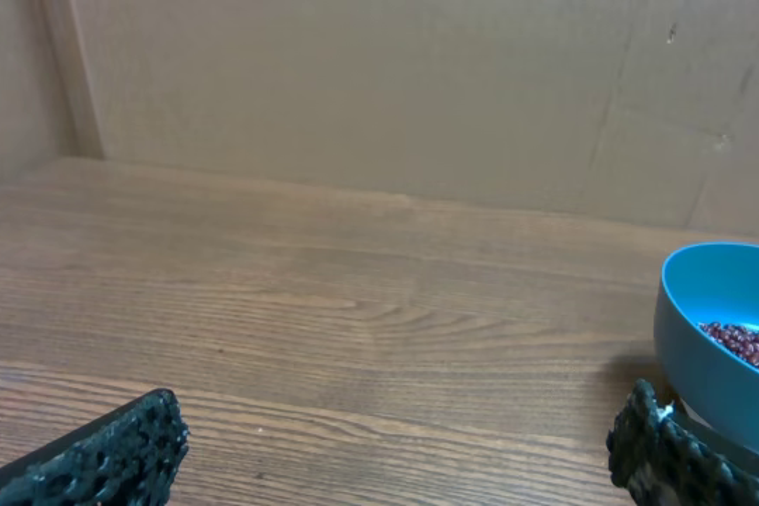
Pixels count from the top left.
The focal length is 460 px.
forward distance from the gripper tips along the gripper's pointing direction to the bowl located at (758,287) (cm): 22.9
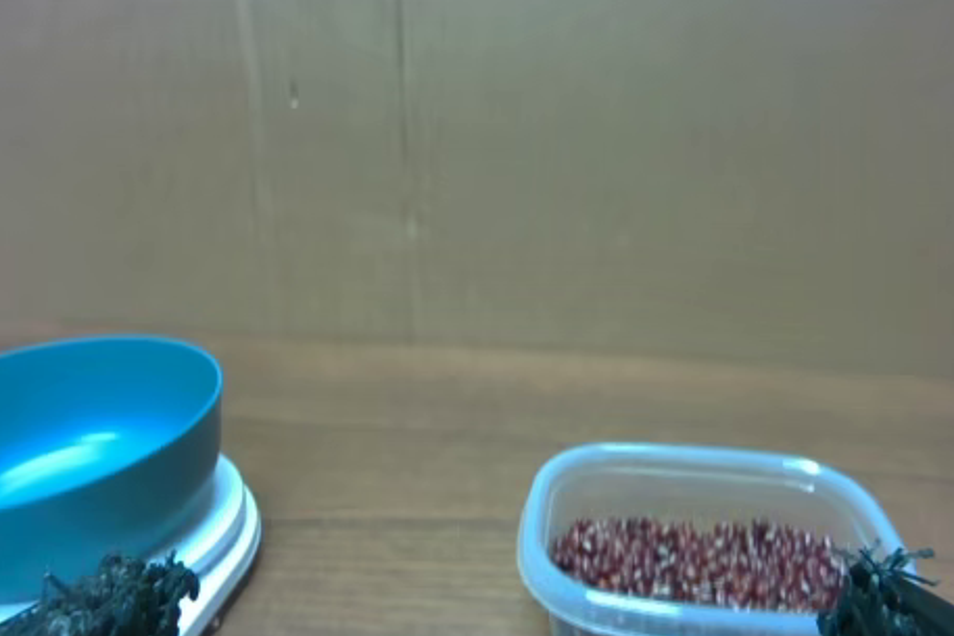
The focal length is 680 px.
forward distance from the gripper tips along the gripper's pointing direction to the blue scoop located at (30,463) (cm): 24.3
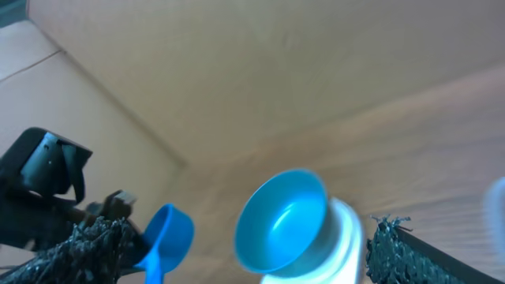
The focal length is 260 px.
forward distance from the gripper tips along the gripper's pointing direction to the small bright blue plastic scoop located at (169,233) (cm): 16.7
